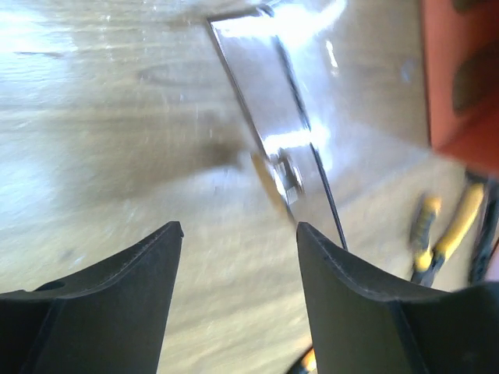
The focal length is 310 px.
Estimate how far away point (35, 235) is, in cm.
15.4
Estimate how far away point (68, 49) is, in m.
0.128
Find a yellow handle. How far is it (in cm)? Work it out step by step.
Pixel: (466, 213)
Opposite edges: (442, 255), (481, 184)
Span in the image = √((481 - 442)² + (255 - 184)²) = 81 px
Real span ≈ 8.0 cm
Distance from the camera = focal length · real span / span in the image = 310 · 8.0 / 81 = 30.6 cm
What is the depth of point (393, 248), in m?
0.291
